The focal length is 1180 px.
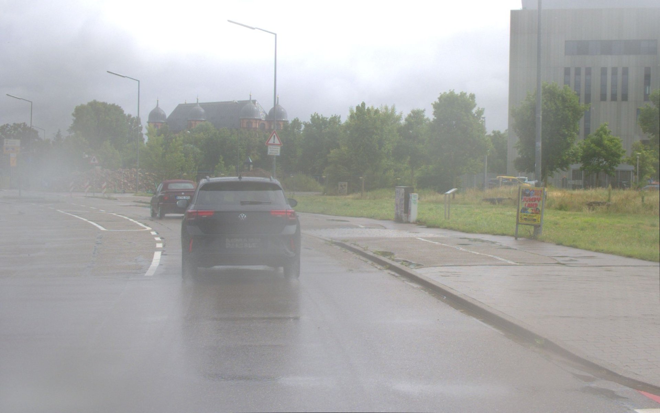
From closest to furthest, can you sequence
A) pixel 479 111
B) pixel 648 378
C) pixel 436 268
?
1. pixel 648 378
2. pixel 436 268
3. pixel 479 111

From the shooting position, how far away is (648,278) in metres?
16.7

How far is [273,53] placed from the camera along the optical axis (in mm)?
56152

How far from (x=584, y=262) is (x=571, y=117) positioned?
41701mm

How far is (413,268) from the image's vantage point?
18.8 metres

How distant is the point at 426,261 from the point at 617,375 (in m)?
11.1

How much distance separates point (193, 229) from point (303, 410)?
8894 mm

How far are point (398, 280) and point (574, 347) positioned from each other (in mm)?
7405

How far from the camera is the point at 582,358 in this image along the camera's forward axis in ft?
32.5

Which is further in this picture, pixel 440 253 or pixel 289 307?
pixel 440 253

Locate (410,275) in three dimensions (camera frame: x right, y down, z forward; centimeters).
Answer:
(131, 115, 1862)

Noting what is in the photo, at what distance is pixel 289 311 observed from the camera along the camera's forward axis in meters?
16.7

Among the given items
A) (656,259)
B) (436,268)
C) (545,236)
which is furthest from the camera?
(545,236)

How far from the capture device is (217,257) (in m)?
16.5

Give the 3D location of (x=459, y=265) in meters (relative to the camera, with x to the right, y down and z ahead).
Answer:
(2.16, 1.02, 19.35)

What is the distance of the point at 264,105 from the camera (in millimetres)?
56452

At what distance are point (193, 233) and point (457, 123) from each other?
57718 millimetres

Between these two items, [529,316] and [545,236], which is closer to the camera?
[529,316]

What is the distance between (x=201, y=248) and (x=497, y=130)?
58.2m

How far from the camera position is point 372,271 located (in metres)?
19.3

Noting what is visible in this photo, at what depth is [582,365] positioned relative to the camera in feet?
32.4

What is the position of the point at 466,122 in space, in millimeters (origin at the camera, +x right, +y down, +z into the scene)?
(8680, -4930, 73433)

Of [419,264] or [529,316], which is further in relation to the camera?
[419,264]
